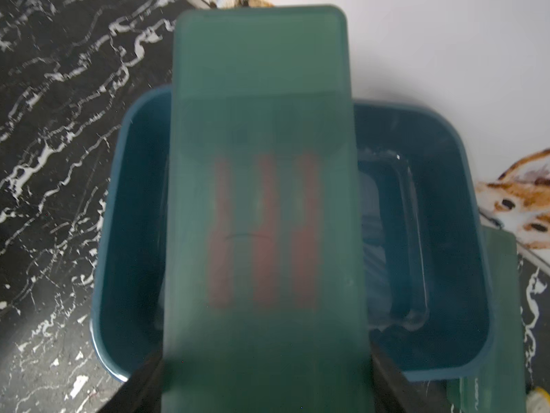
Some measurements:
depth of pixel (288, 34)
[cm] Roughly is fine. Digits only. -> 9
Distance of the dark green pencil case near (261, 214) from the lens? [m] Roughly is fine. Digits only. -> 0.08
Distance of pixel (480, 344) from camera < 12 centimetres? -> No.
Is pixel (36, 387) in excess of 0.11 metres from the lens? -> Yes.
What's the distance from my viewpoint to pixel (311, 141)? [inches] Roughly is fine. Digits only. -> 3
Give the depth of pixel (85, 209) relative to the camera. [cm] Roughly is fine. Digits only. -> 26
